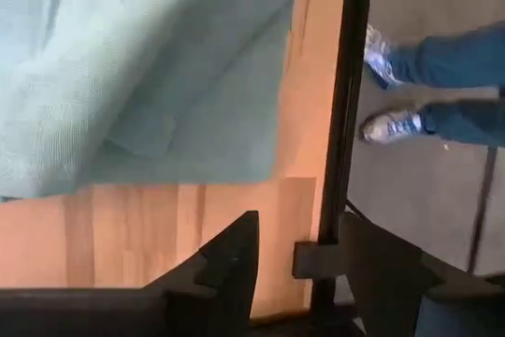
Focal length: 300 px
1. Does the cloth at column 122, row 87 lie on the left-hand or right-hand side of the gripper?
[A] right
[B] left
B
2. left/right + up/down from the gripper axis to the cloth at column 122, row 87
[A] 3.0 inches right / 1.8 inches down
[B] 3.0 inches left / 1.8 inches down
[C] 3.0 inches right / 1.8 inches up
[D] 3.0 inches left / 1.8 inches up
D
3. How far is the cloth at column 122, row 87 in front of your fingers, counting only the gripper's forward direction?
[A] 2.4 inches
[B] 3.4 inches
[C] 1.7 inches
C
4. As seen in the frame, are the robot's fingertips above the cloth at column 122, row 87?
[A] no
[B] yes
A
